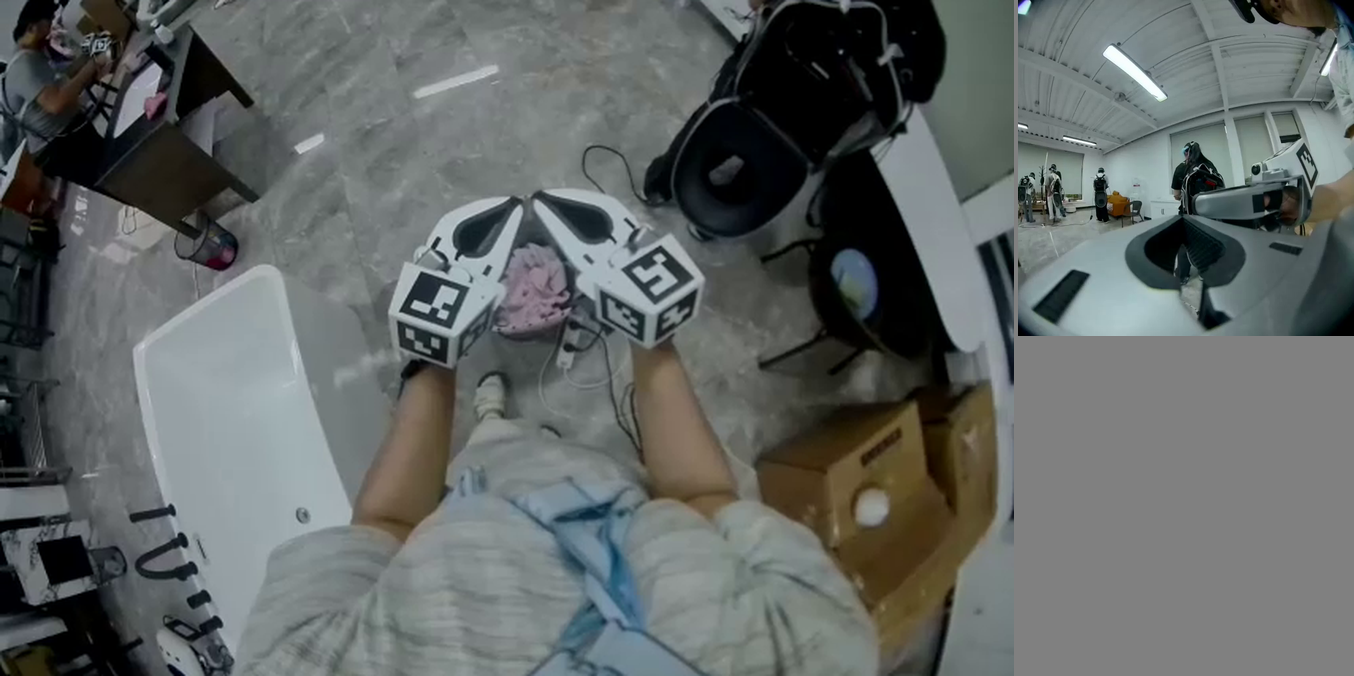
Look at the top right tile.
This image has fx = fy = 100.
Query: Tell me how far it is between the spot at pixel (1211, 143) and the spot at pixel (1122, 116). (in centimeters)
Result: The distance is about 247.0cm.
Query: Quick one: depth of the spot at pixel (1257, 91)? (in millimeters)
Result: Somewhere near 1600mm.
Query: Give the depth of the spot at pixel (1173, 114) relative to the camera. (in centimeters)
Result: It's about 245.0cm away.
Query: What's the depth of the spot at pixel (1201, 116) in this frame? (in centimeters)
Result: Roughly 244.0cm.
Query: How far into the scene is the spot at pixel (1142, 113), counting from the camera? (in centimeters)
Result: Maybe 211.8cm.
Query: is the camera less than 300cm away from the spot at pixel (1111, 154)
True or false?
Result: False
